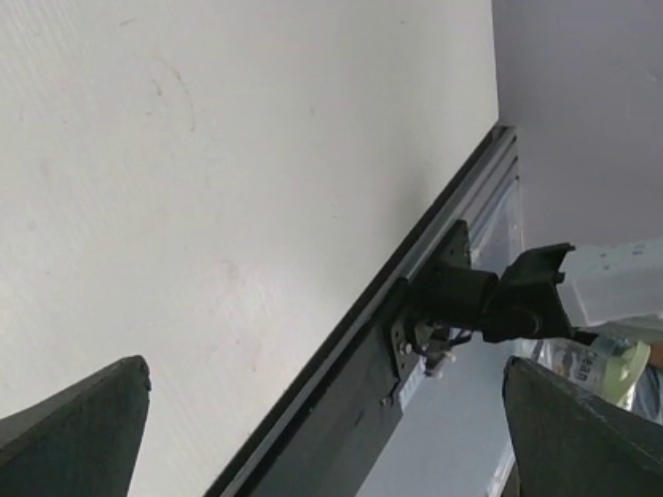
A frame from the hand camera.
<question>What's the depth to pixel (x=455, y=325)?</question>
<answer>24.2 inches</answer>
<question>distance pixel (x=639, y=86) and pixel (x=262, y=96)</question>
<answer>21.3 inches</answer>
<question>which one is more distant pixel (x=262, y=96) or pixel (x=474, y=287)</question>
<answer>pixel (x=474, y=287)</answer>
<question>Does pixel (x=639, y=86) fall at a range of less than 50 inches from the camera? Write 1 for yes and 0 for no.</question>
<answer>1</answer>
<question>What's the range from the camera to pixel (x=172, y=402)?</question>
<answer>14.0 inches</answer>
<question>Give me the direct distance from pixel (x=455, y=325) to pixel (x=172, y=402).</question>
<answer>13.3 inches</answer>
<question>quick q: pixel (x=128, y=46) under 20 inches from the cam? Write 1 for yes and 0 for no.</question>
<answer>1</answer>
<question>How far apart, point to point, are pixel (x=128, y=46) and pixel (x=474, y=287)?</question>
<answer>15.7 inches</answer>
